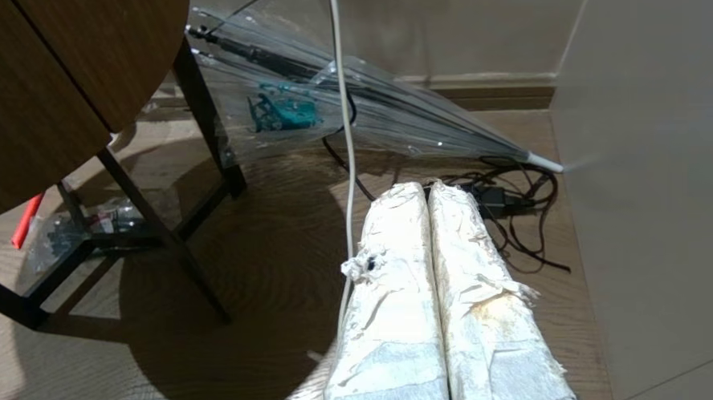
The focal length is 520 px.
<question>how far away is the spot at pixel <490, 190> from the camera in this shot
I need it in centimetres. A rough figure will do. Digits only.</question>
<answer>79</answer>
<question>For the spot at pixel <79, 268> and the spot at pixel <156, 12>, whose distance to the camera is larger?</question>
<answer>spot at pixel <79, 268></answer>
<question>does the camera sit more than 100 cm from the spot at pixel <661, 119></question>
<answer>no</answer>
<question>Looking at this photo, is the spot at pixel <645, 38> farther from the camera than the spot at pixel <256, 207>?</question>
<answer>no</answer>
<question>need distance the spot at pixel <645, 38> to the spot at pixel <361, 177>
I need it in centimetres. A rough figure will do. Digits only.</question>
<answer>46</answer>
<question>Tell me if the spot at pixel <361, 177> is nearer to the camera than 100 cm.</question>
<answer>yes</answer>
